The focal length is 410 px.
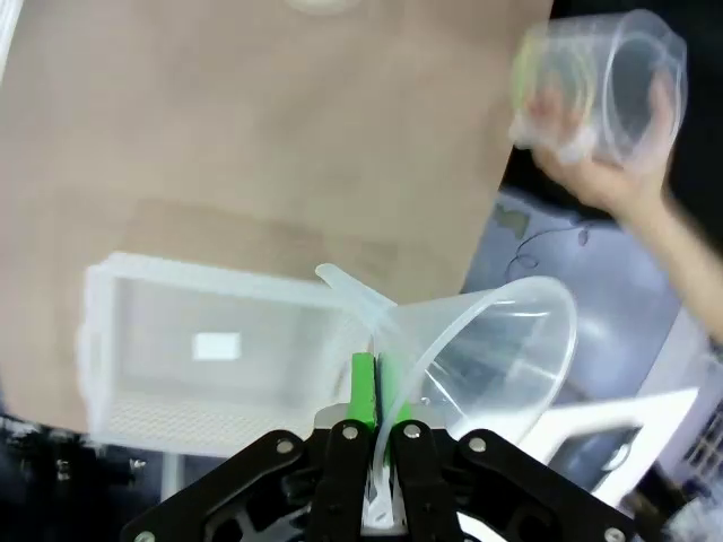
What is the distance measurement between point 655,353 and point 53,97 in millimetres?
3327

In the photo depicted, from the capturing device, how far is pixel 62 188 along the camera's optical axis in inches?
13.00

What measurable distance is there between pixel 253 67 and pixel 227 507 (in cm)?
38.0

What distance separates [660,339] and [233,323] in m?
3.02

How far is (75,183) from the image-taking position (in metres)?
0.33

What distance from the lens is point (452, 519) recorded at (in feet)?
0.24

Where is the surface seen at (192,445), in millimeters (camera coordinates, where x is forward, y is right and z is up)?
(434, -202, -197)

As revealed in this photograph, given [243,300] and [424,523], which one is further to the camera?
[243,300]

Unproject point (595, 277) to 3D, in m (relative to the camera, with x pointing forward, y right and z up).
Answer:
(1.885, 1.196, 0.012)

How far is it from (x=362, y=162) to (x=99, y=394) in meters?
0.38

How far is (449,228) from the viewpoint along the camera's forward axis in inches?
19.12

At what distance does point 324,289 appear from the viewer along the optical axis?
423 millimetres

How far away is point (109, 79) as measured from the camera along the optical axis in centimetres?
30.9

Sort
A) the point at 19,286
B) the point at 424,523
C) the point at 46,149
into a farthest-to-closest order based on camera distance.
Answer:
the point at 19,286 > the point at 46,149 > the point at 424,523

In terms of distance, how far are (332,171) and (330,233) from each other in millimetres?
68

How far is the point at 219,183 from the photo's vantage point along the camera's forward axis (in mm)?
385

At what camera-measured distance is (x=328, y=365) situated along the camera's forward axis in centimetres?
50.5

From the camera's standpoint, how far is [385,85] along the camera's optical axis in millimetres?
397

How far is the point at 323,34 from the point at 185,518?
1.345ft

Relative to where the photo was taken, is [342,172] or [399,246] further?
[399,246]

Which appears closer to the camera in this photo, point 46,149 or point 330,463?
point 330,463

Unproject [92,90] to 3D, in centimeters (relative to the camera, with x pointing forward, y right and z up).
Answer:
(30.7, -26.1, 18.2)

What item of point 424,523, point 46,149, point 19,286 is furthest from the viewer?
point 19,286
